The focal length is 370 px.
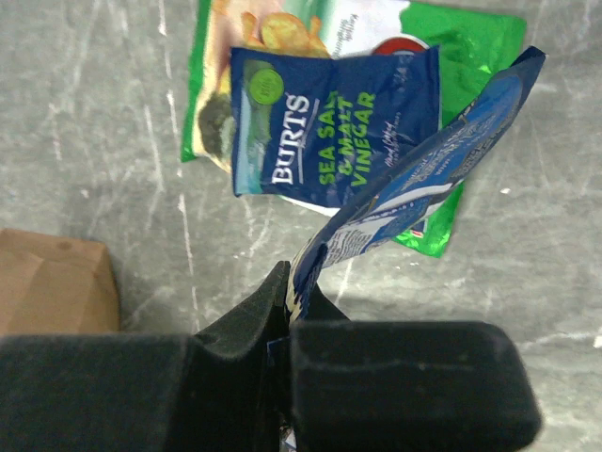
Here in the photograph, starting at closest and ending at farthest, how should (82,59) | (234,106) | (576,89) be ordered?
(576,89)
(234,106)
(82,59)

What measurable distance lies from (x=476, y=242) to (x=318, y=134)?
0.158m

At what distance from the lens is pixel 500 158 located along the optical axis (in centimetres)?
28.4

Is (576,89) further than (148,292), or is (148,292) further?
(148,292)

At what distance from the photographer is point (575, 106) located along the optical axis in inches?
10.15

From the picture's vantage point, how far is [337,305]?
1.211 ft

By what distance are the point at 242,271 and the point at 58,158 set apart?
1.091 ft

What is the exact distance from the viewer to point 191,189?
1.391 feet

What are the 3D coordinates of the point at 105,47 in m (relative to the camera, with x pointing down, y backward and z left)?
(-0.211, -0.440, 0.244)

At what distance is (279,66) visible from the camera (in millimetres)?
316

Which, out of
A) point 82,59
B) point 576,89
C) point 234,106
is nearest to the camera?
point 576,89

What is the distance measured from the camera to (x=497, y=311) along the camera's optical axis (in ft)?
1.003

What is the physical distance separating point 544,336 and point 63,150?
60.6 cm

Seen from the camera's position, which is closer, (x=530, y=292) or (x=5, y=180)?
(x=530, y=292)

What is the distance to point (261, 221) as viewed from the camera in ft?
1.281

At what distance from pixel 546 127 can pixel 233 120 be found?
0.254 metres

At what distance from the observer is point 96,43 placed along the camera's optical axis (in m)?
0.445

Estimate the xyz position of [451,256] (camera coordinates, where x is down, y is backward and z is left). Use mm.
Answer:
(28, -313, -122)

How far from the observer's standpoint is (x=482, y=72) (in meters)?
0.273

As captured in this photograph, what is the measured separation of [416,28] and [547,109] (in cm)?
11.5

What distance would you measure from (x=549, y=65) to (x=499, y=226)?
0.397 ft

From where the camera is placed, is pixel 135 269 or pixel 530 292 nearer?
pixel 530 292

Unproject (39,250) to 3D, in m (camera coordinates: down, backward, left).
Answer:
(0.035, -0.464, 0.340)
